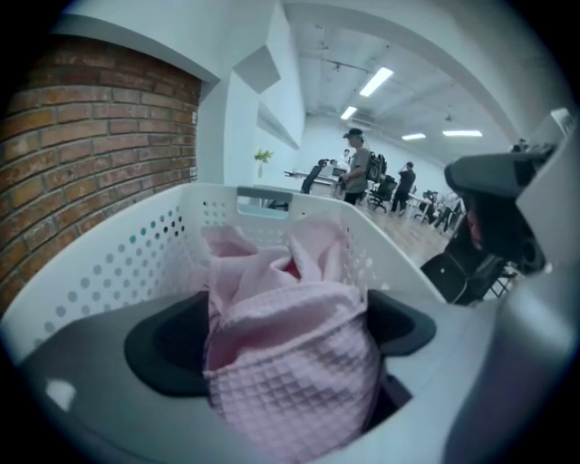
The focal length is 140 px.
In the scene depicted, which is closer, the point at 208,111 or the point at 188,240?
the point at 188,240

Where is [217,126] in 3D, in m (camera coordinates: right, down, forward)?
(-0.389, -0.525, 0.577)

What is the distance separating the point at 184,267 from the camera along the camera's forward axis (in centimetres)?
17.5

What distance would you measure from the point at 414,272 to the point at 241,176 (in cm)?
100.0

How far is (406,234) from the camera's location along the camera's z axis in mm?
2560

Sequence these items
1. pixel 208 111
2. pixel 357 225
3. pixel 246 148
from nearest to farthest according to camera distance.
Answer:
pixel 357 225 → pixel 208 111 → pixel 246 148

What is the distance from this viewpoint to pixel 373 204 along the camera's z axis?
13.161ft

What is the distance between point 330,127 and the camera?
14.006ft

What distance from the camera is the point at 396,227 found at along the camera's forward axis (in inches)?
110.39

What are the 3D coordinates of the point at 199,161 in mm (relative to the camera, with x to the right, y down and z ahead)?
(-537, -374, 670)

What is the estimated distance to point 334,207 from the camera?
198mm

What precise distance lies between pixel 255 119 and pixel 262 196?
1.023m

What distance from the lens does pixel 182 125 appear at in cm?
48.4

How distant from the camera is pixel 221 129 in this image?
1.910 feet

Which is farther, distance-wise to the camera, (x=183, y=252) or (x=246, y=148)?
(x=246, y=148)

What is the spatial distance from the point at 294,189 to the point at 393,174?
5.582 m

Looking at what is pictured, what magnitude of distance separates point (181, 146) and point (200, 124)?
171 millimetres

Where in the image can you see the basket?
(109, 262)
